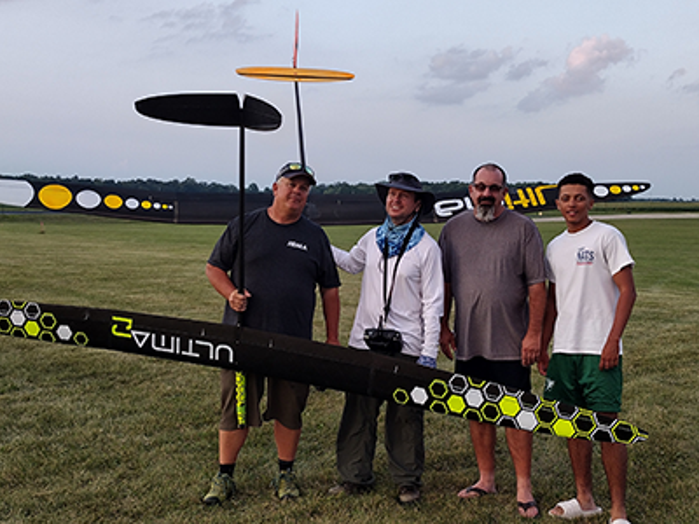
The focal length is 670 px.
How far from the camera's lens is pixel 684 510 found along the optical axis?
3573mm

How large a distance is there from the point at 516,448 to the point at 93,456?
2.66 m

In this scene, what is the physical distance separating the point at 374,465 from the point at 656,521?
1.72 meters

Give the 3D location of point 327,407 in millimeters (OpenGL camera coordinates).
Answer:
(-171, -1185, -5494)

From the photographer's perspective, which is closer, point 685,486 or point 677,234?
point 685,486

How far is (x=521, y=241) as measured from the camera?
3.57m

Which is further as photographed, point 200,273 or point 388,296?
point 200,273

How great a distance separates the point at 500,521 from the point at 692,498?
119cm

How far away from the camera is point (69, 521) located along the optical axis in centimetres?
359

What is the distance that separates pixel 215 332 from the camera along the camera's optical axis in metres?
3.76

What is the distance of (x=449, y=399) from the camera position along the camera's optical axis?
347cm

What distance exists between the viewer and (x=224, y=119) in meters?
3.80

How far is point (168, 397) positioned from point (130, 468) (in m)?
1.49

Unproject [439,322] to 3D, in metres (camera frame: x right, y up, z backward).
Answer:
(0.50, -0.33, -3.66)

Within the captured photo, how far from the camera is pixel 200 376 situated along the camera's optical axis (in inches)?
250

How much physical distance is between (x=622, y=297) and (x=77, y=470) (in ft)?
10.9

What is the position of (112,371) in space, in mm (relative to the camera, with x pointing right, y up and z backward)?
(-2198, -1021, -6517)

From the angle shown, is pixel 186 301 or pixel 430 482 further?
pixel 186 301

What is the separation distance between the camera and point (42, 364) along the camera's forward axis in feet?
22.2

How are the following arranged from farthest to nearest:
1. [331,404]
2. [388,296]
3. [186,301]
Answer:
1. [186,301]
2. [331,404]
3. [388,296]

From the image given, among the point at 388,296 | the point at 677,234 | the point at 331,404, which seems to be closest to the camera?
the point at 388,296

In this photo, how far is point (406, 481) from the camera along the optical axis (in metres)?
3.75

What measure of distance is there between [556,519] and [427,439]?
1.38m
